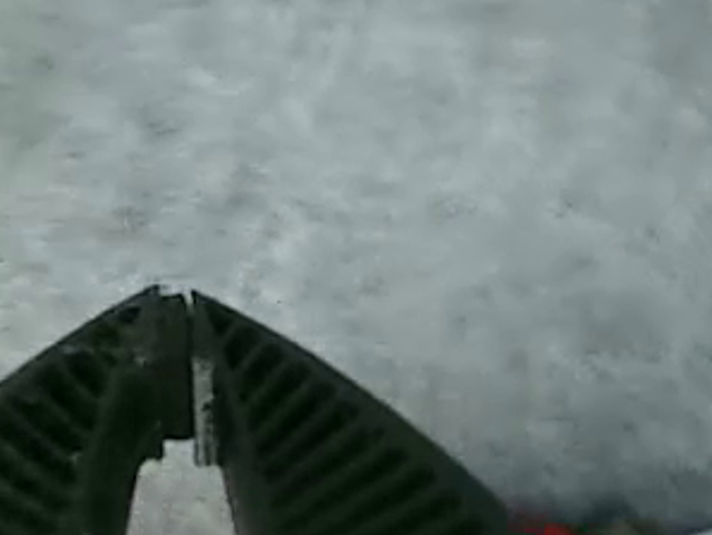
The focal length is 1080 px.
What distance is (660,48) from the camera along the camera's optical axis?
236 millimetres

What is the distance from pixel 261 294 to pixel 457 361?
0.163 feet

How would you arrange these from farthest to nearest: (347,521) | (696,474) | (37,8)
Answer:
(696,474), (37,8), (347,521)

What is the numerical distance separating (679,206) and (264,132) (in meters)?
0.095

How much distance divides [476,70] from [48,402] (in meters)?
0.148

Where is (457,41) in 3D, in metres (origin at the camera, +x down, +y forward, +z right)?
(-0.048, 0.230, 0.022)

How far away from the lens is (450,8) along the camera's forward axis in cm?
22.7

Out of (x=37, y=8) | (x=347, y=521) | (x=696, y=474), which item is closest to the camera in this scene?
(x=347, y=521)

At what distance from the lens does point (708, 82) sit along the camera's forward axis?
9.45 inches

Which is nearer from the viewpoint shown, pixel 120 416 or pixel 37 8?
pixel 120 416

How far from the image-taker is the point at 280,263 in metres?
0.248

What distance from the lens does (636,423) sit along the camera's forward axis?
0.275m

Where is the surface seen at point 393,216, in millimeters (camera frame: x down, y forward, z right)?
(-12, 246, 8)

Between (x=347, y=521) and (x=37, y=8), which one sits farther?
(x=37, y=8)

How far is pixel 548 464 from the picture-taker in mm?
278

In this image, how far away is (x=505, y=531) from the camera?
0.096m

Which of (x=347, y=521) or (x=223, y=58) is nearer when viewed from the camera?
(x=347, y=521)

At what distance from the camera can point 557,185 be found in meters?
0.247

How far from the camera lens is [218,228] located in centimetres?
24.4

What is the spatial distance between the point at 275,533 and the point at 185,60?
0.149 m

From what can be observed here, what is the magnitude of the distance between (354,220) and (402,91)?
0.104 ft

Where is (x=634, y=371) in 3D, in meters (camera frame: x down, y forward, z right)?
(0.024, 0.269, 0.066)

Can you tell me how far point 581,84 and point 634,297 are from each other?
0.054 metres
